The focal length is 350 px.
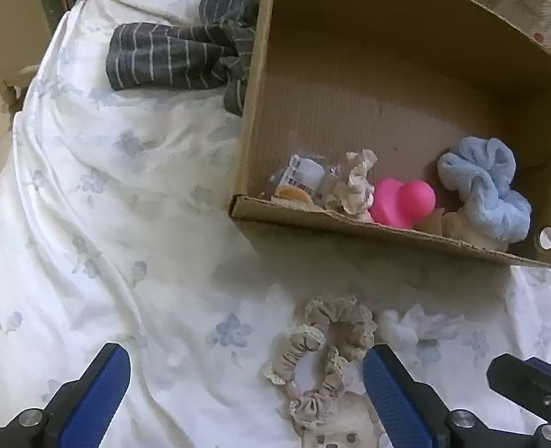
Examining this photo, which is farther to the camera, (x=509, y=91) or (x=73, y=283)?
(x=509, y=91)

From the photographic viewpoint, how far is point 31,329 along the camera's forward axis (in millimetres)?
176

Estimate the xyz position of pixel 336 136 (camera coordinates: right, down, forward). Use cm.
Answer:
(4.9, -7.0, 26.8)

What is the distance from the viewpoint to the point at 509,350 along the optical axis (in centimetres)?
24.3

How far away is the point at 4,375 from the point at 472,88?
18.74 inches

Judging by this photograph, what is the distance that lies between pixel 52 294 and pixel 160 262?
0.258ft

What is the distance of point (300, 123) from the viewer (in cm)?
26.4

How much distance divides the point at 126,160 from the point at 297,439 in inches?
9.11

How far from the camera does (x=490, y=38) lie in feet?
0.720

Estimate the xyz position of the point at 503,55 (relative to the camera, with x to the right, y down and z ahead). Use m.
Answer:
(0.207, -0.155, 0.234)

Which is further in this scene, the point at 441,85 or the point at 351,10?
the point at 441,85

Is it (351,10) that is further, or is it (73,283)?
(351,10)

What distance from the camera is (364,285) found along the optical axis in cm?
24.1

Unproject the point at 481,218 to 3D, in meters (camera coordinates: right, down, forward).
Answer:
(0.165, -0.008, 0.241)

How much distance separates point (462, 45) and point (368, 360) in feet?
0.912

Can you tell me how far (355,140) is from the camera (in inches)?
10.64

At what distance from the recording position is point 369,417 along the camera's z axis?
0.647 ft

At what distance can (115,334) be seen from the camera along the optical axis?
19.0 cm

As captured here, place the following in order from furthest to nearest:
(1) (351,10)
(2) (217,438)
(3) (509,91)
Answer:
(3) (509,91) > (1) (351,10) > (2) (217,438)

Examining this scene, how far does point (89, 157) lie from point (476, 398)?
0.364m

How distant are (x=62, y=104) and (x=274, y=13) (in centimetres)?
20.3

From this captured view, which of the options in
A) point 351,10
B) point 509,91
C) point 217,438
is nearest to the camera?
point 217,438

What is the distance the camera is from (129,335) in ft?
0.627
